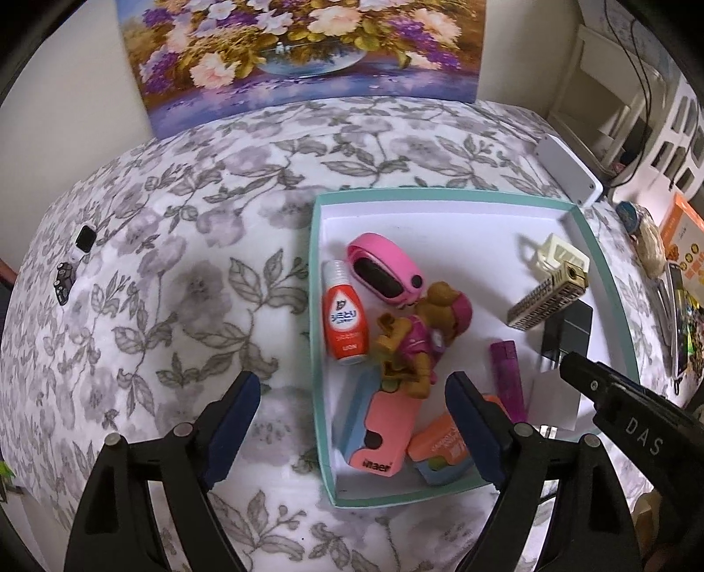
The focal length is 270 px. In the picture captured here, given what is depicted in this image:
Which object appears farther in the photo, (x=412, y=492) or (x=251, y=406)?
(x=412, y=492)

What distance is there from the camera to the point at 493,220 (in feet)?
0.769

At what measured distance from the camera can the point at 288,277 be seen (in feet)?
0.710

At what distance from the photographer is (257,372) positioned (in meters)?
0.186

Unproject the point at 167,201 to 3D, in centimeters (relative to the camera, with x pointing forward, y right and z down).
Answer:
(25.7, -22.2, -12.2)

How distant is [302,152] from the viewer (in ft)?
0.920

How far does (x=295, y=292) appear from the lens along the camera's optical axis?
0.211 m

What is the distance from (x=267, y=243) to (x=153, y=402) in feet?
0.578

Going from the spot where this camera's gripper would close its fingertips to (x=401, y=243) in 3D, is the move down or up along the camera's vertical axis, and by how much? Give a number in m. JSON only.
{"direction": "up", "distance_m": 0.085}

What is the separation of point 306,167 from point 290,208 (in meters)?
0.064

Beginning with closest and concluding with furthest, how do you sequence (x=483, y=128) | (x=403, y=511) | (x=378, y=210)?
(x=403, y=511), (x=378, y=210), (x=483, y=128)

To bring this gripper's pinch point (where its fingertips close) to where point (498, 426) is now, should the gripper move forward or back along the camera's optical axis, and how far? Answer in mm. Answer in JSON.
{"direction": "back", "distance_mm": 60}

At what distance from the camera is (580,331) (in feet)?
0.516

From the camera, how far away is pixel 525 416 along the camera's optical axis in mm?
155

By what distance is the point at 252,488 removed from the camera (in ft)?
0.495

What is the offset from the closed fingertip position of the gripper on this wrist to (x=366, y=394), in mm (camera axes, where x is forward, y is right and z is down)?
(30, 10, 22)

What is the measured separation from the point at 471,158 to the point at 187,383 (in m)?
0.385

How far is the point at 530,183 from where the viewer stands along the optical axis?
0.871ft

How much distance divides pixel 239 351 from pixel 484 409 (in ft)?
0.568

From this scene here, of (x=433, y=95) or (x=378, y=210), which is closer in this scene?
(x=378, y=210)

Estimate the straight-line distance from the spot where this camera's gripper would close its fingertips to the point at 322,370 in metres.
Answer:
0.040

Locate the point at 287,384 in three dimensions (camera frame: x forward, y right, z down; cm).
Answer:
(18.3, -4.5, 5.8)

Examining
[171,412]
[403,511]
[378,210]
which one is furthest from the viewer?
[378,210]

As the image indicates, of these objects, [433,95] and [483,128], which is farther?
[433,95]

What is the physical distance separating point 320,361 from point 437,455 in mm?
95

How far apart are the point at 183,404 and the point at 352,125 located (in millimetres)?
369

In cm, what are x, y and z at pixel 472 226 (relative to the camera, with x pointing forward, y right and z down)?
(23.1, 11.5, -7.2)
